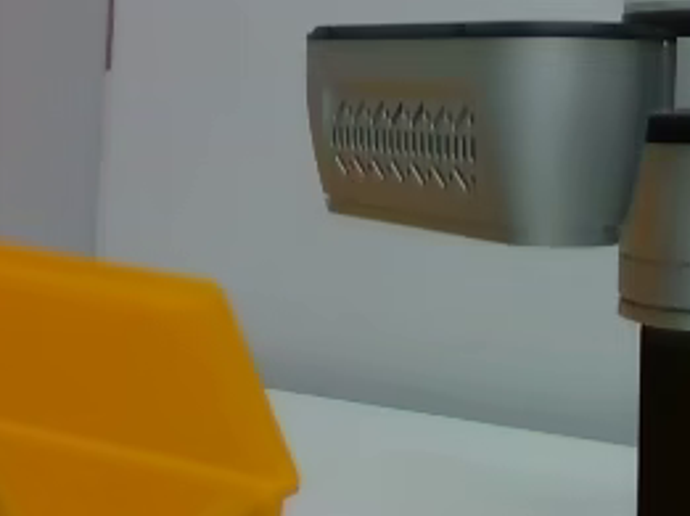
- the surface at [284, 80] distance from viewpoint (mm): 884
- the surface at [146, 149] camera distance (mm): 912
- closer one (the surface at [664, 173], the surface at [363, 453]): surface at [664, 173]
